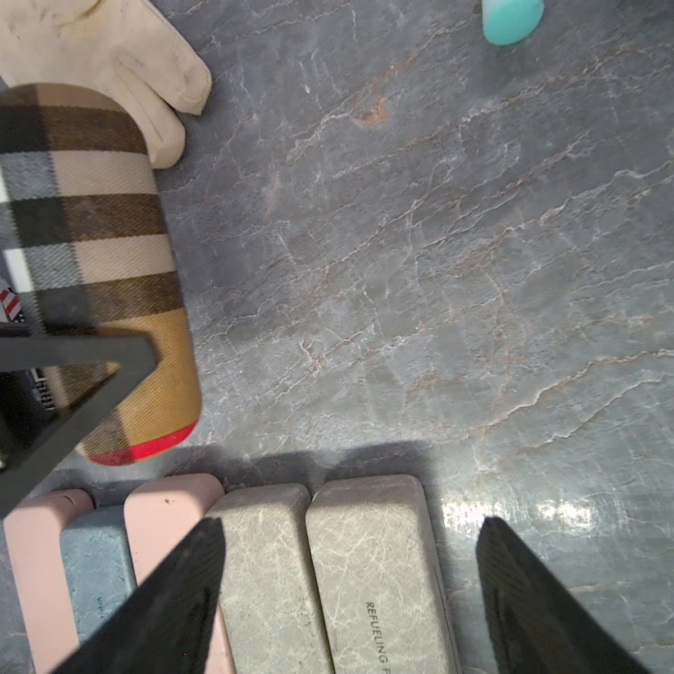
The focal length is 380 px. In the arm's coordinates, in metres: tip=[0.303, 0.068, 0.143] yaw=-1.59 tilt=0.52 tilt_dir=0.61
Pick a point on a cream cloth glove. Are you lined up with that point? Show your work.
Cream cloth glove: pixel (105, 45)
Where the gripper would land: (419, 410)
Offset right in the picture ≈ -0.224 m
Offset up in the picture ≈ 0.227 m
Picture right, in the arm's axes = (cos(yaw), sin(yaw)) = (cos(-1.59), sin(-1.59)) = (-0.019, -1.000)
Picture up, in the arm's axes = (-sin(yaw), cos(yaw)) = (1.000, -0.019)
Move = offset right × picture right + offset up × picture up = -0.224 × (-0.019, -1.000) + 0.227 × (1.000, -0.019) = (0.231, 0.220) m
New position = tip + move = (0.303, 0.068) + (0.231, 0.220) = (0.534, 0.288) m
Length of the move = √(0.231² + 0.220²) = 0.319 m
Lined up (within 0.02 m)? 0.319 ≥ 0.02, so no
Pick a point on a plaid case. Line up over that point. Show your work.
Plaid case: pixel (68, 181)
Where the gripper would land: (419, 410)
Offset right in the picture ≈ -0.123 m
Offset up in the picture ≈ 0.100 m
Picture right, in the arm's axes = (cos(yaw), sin(yaw)) = (cos(-1.59), sin(-1.59)) = (-0.019, -1.000)
Picture up, in the arm's axes = (-sin(yaw), cos(yaw)) = (1.000, -0.019)
Move = offset right × picture right + offset up × picture up = -0.123 × (-0.019, -1.000) + 0.100 × (1.000, -0.019) = (0.102, 0.121) m
New position = tip + move = (0.303, 0.068) + (0.102, 0.121) = (0.405, 0.189) m
Length of the move = √(0.102² + 0.121²) = 0.158 m
Lined up before the move (within 0.02 m)? 0.158 ≥ 0.02, so no
